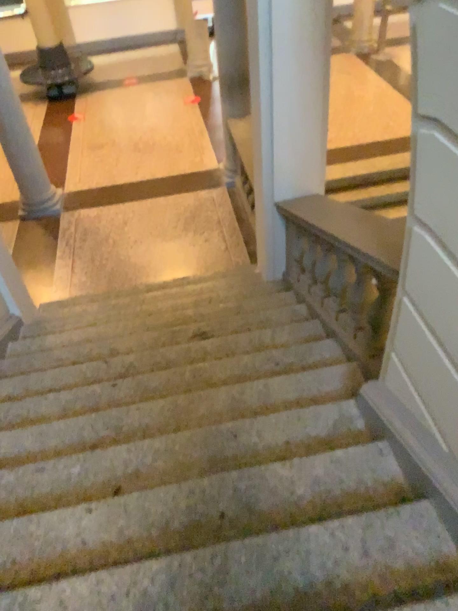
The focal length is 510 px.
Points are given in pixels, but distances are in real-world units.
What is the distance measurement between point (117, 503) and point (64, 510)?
0.69 feet

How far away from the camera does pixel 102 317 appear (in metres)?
4.49

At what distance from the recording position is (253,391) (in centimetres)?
280

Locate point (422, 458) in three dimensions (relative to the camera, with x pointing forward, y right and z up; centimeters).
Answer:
(178, 68, -56)

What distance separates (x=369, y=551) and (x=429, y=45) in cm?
151

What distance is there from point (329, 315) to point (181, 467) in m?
1.69

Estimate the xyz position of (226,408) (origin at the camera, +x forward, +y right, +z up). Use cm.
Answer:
(267, -1, -58)

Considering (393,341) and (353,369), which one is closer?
(393,341)

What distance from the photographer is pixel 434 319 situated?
1559 mm

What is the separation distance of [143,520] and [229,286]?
304 centimetres

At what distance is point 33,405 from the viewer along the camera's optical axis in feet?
9.89

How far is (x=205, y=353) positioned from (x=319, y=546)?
6.08ft

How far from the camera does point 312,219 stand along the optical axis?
313cm

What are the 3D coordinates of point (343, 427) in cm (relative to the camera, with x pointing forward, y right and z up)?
(231, 53, -59)

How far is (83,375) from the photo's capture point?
334 centimetres

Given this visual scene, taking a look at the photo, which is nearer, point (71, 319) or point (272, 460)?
point (272, 460)

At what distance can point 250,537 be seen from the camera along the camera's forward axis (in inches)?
71.4

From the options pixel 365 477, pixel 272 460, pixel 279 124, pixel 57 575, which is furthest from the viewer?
pixel 279 124

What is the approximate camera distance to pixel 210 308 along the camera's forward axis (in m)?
4.29

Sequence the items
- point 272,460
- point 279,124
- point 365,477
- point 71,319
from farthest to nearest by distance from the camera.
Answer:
point 71,319 → point 279,124 → point 272,460 → point 365,477

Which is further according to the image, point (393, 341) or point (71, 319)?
point (71, 319)

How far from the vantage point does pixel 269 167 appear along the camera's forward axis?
12.3 feet

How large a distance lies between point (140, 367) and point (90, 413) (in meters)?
0.57
